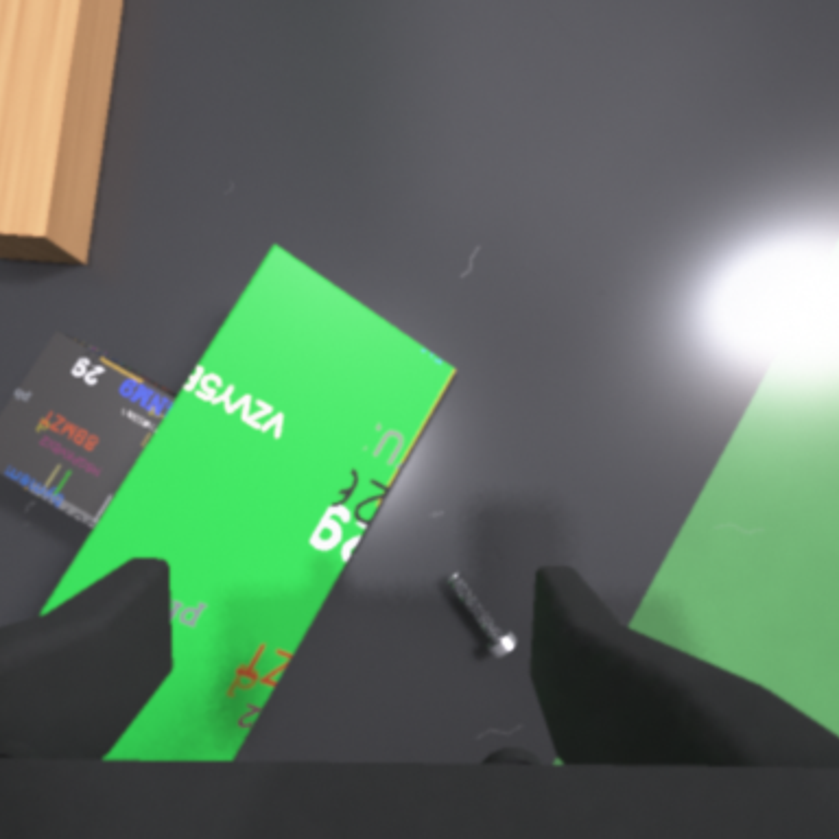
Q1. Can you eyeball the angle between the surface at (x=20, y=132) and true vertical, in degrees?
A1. 90°

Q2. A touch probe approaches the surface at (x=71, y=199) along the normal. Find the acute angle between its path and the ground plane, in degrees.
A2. 0°

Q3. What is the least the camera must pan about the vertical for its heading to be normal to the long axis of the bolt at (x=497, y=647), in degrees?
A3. 54°

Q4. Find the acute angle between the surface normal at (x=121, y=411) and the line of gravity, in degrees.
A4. 0°

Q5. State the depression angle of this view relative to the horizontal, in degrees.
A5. 83°

